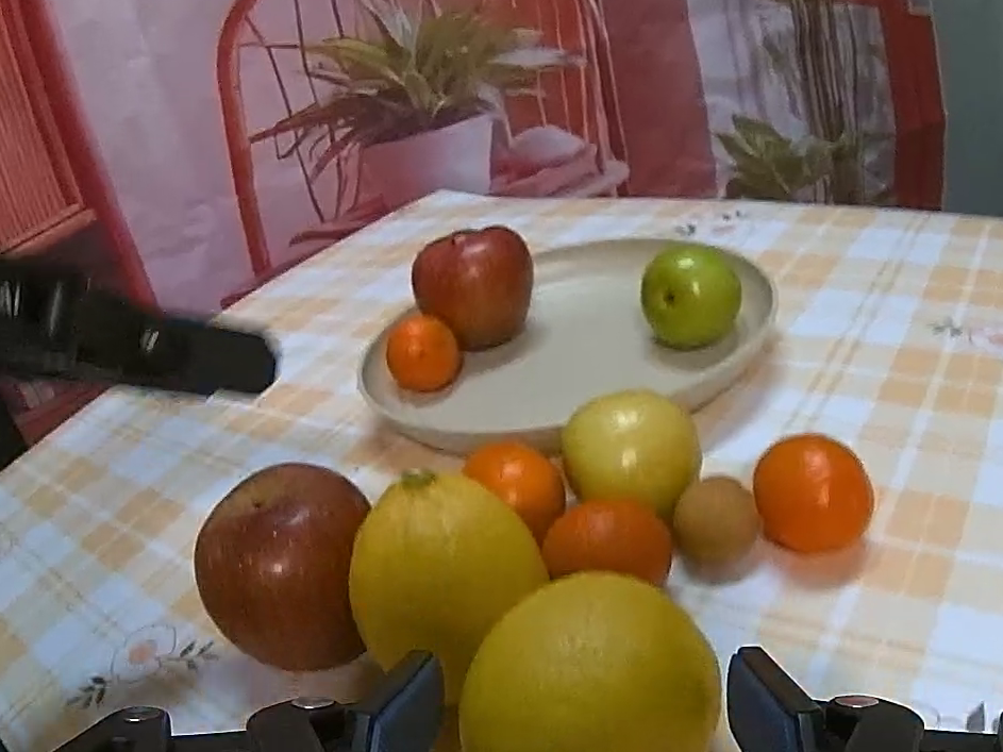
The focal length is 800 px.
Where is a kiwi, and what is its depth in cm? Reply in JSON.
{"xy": [715, 517], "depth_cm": 23.7}
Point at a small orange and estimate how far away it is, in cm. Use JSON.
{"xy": [421, 350], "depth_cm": 35.8}
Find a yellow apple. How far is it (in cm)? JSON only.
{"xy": [631, 449], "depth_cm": 24.8}
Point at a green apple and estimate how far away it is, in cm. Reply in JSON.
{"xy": [692, 293], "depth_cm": 33.5}
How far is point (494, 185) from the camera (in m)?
0.800
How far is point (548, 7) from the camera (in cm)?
72.5
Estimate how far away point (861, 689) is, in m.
0.197
